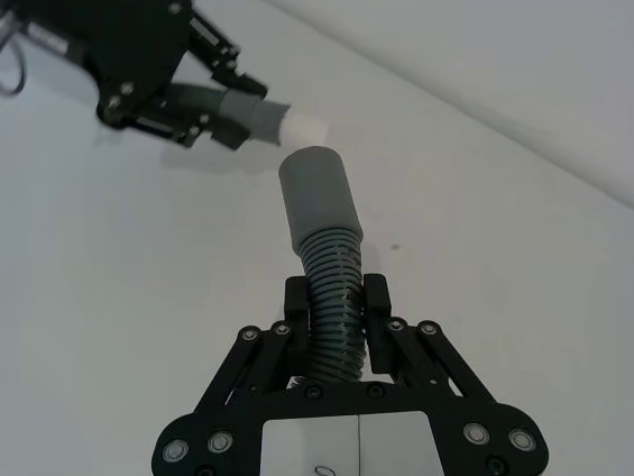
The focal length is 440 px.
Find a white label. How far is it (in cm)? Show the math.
Position in the image: (49, 39)
Edges: (28, 27), (66, 49)
Size in pixels = √((66 − 28)² + (49 − 27)²) = 44 px
True size ≈ 2.0 cm
Depth = focal length × true size ÷ size in pixels = 440 × 2.0 ÷ 44 = 20.0 cm
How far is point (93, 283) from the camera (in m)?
0.29
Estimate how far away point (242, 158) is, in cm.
34.8
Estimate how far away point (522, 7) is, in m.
0.32
